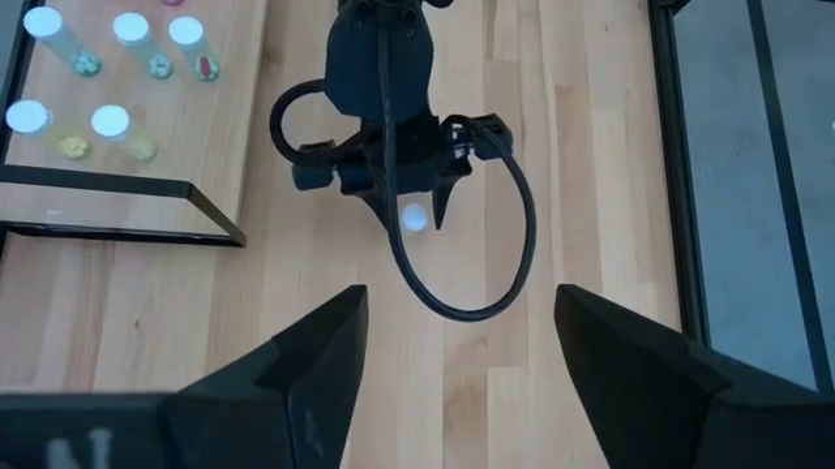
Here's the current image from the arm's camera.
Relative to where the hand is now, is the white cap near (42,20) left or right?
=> left
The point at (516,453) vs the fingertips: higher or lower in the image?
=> lower
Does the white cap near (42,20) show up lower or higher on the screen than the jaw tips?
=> higher
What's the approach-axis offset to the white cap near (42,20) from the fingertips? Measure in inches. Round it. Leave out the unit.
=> 11
